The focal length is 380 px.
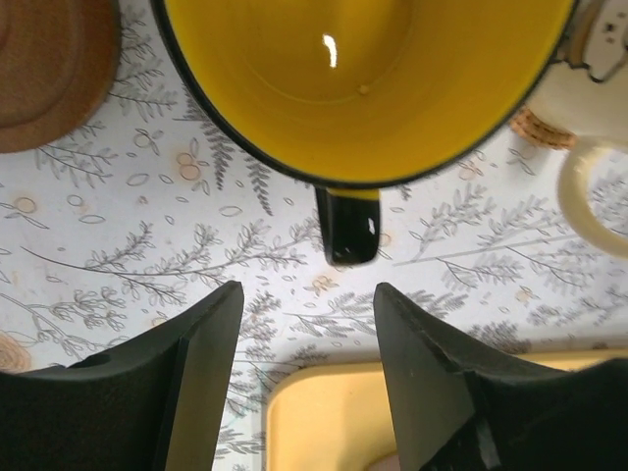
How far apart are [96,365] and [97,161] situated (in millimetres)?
132

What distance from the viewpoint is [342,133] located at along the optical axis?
0.387 feet

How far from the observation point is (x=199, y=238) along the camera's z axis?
0.196m

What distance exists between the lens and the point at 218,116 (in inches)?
3.20

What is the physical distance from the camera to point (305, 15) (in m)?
0.147

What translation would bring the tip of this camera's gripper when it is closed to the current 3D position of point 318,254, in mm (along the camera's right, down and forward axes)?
(5, -11, 60)

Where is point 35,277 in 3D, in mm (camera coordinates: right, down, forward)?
(-144, 19, 194)

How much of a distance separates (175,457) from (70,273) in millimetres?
154

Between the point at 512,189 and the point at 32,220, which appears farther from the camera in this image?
the point at 512,189

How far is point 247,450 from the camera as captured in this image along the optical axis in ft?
0.922

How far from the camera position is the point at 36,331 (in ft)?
0.686

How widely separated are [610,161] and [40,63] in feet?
0.895

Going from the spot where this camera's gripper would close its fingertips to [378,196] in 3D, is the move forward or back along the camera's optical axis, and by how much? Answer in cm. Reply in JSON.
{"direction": "back", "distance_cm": 4.5}

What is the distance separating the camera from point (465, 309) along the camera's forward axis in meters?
0.242

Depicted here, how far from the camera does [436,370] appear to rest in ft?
0.245

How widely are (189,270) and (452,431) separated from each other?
6.53 inches

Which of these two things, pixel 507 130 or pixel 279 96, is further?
pixel 507 130

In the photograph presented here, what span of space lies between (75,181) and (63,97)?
4.0 cm

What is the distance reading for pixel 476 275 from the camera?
0.755ft

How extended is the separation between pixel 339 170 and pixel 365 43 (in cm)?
8.7

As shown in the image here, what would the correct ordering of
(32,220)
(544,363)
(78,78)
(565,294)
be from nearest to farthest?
(78,78) → (32,220) → (565,294) → (544,363)

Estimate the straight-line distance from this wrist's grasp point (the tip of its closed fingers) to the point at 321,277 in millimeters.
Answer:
68

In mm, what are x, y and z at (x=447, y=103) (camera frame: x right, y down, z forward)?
(35, -37, 101)

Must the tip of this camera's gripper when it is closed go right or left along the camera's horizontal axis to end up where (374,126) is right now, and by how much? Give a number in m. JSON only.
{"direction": "right", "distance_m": 0.022}

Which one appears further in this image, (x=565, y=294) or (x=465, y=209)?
(x=565, y=294)

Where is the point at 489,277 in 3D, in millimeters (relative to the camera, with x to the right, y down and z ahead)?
(106, 22, 232)

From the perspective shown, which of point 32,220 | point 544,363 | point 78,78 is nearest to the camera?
point 78,78
